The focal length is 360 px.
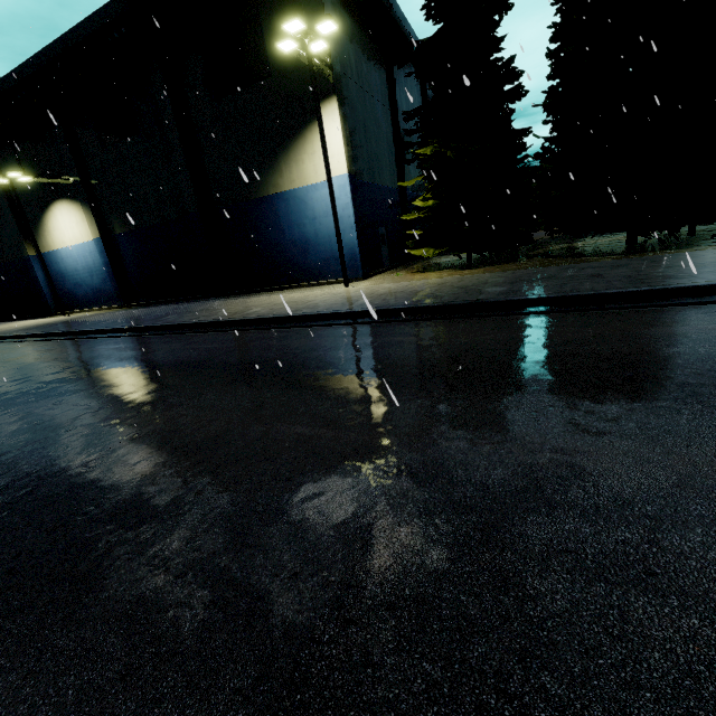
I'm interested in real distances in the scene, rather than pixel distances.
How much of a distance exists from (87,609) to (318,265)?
63.2 feet

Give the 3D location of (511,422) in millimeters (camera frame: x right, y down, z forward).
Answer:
(1590, 665, 3699)

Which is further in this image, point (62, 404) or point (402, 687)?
point (62, 404)

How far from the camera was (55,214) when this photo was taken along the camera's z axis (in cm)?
2786

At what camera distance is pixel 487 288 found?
10047mm

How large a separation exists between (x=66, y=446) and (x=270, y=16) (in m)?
21.2

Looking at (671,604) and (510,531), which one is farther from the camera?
(510,531)

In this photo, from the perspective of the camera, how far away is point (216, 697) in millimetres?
1744

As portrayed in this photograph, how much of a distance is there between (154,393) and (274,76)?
18.5 meters

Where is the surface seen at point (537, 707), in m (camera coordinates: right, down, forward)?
(0.76, 1.49, 1.52)

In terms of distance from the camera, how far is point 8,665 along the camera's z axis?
2061 millimetres

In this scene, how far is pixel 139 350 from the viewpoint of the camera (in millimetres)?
10523

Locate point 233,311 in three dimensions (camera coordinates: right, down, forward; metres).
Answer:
(-4.79, -1.78, 13.73)

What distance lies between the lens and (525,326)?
22.6 ft

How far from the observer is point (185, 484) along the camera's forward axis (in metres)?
3.53

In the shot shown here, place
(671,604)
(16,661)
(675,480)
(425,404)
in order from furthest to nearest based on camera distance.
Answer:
(425,404) → (675,480) → (16,661) → (671,604)

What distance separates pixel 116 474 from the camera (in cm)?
392

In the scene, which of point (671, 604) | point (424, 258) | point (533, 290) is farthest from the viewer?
point (424, 258)

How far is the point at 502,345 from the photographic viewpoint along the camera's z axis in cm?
604

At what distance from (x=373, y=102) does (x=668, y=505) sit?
25.6 meters

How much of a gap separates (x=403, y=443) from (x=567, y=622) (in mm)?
1970

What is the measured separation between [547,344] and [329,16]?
14895mm

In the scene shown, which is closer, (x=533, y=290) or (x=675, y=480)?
(x=675, y=480)
